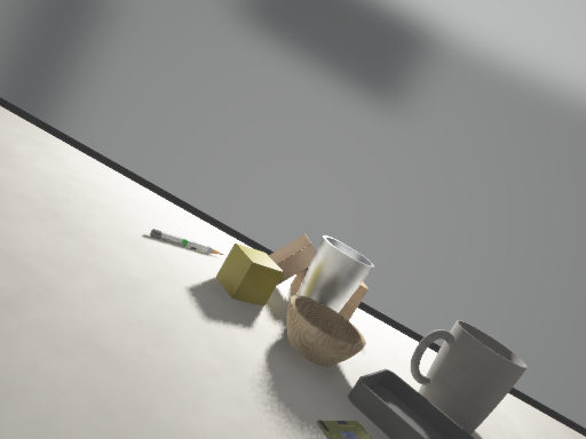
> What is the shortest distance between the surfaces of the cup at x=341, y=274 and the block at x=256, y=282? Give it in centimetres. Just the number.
4
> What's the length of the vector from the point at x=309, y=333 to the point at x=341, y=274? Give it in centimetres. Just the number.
10
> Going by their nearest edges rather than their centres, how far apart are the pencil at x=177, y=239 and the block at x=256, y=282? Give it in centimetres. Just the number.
6
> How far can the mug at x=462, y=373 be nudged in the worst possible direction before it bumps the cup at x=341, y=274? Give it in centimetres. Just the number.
9
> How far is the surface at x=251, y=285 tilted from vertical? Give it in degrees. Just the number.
0
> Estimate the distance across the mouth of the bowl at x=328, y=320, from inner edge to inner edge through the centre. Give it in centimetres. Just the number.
8
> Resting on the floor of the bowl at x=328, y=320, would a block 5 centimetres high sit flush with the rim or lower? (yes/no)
no
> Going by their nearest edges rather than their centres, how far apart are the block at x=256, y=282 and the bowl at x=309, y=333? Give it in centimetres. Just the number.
3
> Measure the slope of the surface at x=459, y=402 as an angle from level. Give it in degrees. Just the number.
84
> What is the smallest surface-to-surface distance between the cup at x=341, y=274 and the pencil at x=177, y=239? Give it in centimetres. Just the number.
11
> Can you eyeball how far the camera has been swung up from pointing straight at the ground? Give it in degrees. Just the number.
82
